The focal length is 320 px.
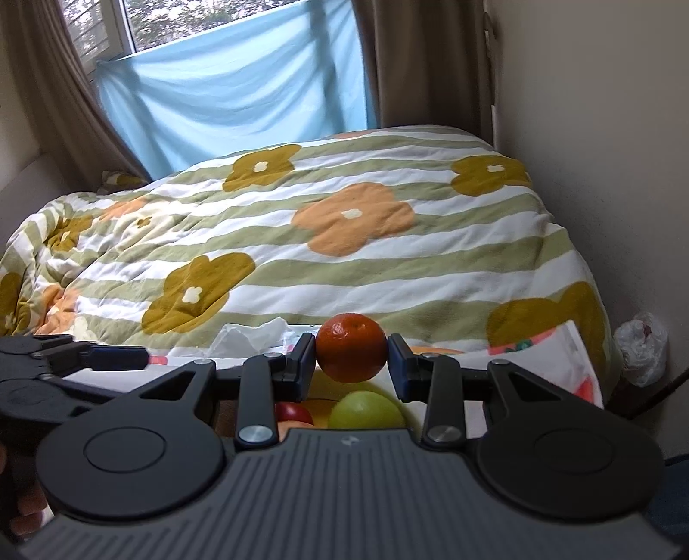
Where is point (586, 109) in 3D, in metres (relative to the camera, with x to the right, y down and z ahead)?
(0.603, -0.396, 0.572)

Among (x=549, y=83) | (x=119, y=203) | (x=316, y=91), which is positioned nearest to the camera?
(x=549, y=83)

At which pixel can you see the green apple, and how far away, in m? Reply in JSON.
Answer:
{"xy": [366, 412], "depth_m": 0.193}

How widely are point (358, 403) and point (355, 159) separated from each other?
33.77 inches

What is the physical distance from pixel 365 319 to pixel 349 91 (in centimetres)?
140.2

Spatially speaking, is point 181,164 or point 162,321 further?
point 181,164

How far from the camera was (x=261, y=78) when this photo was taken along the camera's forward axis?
3.969 ft

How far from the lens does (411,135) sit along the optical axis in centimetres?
103.7

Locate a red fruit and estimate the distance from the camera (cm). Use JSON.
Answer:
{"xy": [293, 414], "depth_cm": 22.3}

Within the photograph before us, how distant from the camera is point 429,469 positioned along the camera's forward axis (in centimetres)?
4.8

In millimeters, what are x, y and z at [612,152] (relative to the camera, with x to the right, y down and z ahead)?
(620, -267, 525)

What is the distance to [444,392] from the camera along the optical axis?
75mm

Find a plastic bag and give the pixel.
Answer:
[642, 345]

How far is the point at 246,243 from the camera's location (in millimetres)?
745

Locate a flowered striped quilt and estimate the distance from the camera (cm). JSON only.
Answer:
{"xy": [345, 241], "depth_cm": 69.5}

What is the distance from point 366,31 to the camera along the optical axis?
1.01 metres

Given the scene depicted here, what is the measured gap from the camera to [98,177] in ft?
4.38

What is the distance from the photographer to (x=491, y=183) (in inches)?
29.29

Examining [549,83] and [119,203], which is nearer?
[549,83]

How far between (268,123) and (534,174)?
1139 mm

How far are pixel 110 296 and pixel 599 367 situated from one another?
3.740 feet
